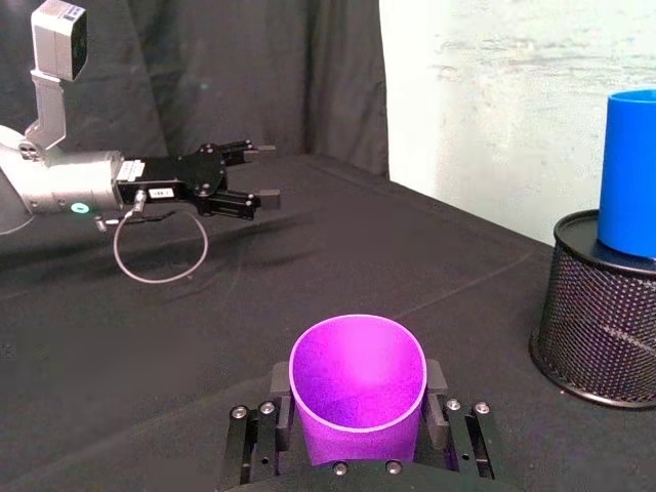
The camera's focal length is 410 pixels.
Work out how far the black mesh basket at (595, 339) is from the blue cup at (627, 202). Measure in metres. Approximately 0.083 m.
